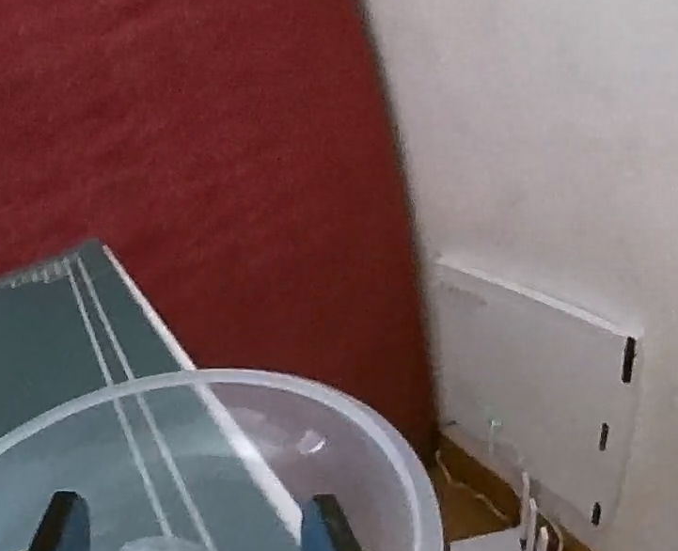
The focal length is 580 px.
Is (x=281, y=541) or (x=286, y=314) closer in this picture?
(x=281, y=541)

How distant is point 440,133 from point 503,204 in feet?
0.473

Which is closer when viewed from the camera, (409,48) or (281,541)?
(281,541)

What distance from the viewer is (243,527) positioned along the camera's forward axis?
0.715 feet

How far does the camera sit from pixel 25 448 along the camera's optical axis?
9.47 inches

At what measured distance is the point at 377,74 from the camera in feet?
2.844

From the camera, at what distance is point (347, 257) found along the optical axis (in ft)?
2.948

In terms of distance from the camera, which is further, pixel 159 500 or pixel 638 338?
pixel 638 338

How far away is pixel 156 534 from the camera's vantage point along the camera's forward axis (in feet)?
0.715

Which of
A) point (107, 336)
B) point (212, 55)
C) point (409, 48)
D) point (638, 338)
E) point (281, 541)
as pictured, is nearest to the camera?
point (281, 541)

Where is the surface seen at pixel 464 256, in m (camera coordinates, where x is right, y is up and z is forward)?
(0.195, 0.033, 0.893)

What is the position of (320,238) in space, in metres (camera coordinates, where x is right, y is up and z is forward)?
(-0.027, 0.055, 0.869)

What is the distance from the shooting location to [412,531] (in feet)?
0.571

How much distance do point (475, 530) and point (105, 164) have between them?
2.735 feet

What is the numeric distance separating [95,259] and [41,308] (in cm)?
11.2

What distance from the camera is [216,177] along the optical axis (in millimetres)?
767

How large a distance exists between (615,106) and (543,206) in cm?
18.2

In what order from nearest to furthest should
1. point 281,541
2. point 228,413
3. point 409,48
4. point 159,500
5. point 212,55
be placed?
point 281,541, point 159,500, point 228,413, point 212,55, point 409,48

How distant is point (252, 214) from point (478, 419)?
0.511 m

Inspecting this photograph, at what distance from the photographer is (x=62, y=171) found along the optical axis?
65.9 cm

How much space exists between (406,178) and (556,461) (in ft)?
1.611

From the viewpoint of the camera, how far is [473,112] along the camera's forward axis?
760 mm

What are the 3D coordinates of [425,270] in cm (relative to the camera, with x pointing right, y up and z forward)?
(14.6, 1.0, 97.2)
